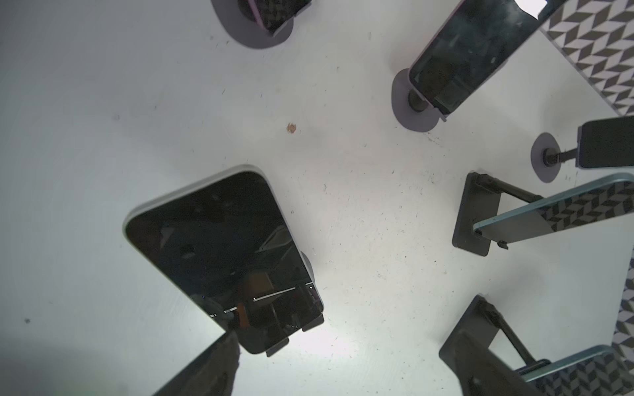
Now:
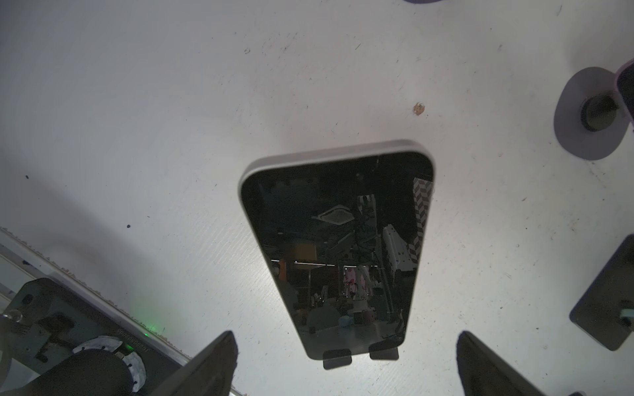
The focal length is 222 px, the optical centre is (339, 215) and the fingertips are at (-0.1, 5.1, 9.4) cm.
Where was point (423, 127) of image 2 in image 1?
[300, 140]
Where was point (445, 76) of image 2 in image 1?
[303, 98]
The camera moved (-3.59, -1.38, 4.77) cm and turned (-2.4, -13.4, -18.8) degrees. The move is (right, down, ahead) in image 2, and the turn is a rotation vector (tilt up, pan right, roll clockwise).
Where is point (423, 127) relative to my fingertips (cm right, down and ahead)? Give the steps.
In image 1: (300, 140)
Lens distortion: small
With the camera's turn undone = (300, 140) rotated by (2.4, 13.4, 18.8) degrees = (379, 129)
Shift in x = 379 - 423 = -44 px
Pixels from centre = 379 - 339 = 40 px
Depth = (focal length · move right - pixels from centre · move ahead) / shift = (222 · (-3.59) - 40 · 4.77) / (-44) = (-796.98 - 190.8) / (-44) = -987.78 / (-44) = 22.4 cm
Right of the camera ≈ 8.6 cm
Down from the camera ≈ -8.4 cm
Offset = (right, down, depth) - fingertips = (8.6, -8.4, 22.4) - (-0.1, 5.1, 9.4) = (8.7, -13.5, 13.0) cm
Would the fingertips close on that exact spot? no
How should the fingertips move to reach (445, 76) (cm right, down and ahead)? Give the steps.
In image 1: (303, 98)
Lens distortion: small
With the camera's turn undone = (303, 98) rotated by (2.4, 13.4, 18.8) degrees = (397, 88)
Shift in x = 397 - 445 = -48 px
Pixels from centre = 397 - 339 = 58 px
Depth = (focal length · move right - pixels from centre · move ahead) / shift = (222 · (-3.59) - 58 · 4.77) / (-48) = (-796.98 - 276.66) / (-48) = -1073.64 / (-48) = 22.4 cm
Right of the camera ≈ 10.6 cm
Down from the camera ≈ -13.2 cm
Offset = (right, down, depth) - fingertips = (10.6, -13.2, 22.4) - (-0.1, 5.1, 9.4) = (10.7, -18.3, 13.0) cm
Would the fingertips close on that exact spot? no
